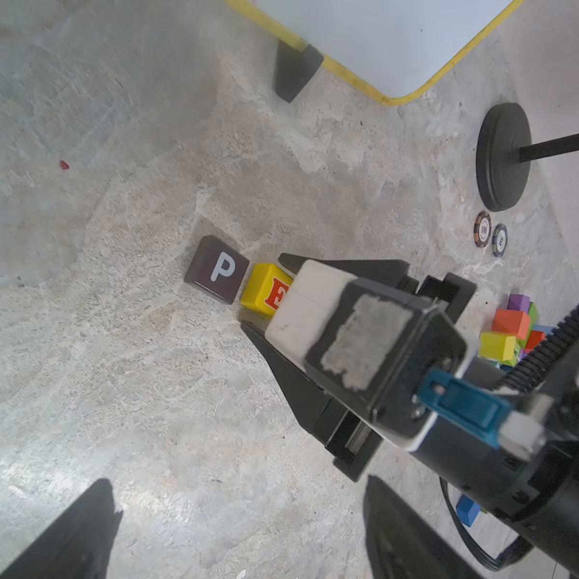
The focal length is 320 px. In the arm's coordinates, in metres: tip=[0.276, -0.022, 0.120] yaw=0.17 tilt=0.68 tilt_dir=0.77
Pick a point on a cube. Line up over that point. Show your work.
Cube: pixel (269, 282)
Going straight down, the gripper lands at: (135, 381)
Offset right in the image ≈ 0.079 m
Offset up in the image ≈ 0.050 m
Image right, in the arm's axes = (cos(yaw), sin(yaw)) = (cos(0.17), sin(0.17)) = (0.986, 0.169)
Image up, in the arm's axes = (-sin(yaw), cos(yaw)) = (-0.169, 0.986)
Move = offset right * image right + offset up * image up = 0.079 * (0.986, 0.169) + 0.050 * (-0.169, 0.986) = (0.069, 0.063) m
Target = tip + move = (0.276, -0.022) + (0.069, 0.063) = (0.345, 0.041) m
Distance to move = sqrt(0.069^2 + 0.063^2) = 0.093 m
Lined up to begin with (within 0.02 m)? 0.093 >= 0.02, so no
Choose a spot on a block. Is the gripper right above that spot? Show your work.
Block: pixel (217, 268)
Going straight down, the gripper lands at: (135, 381)
Offset right in the image ≈ 0.045 m
Offset up in the image ≈ 0.059 m
Image right, in the arm's axes = (cos(yaw), sin(yaw)) = (cos(0.17), sin(0.17)) = (0.986, 0.169)
Image up, in the arm's axes = (-sin(yaw), cos(yaw)) = (-0.169, 0.986)
Move = offset right * image right + offset up * image up = 0.045 * (0.986, 0.169) + 0.059 * (-0.169, 0.986) = (0.034, 0.066) m
Target = tip + move = (0.276, -0.022) + (0.034, 0.066) = (0.310, 0.044) m
Distance to move = sqrt(0.034^2 + 0.066^2) = 0.074 m
Lined up (within 0.02 m)? 0.074 >= 0.02, so no
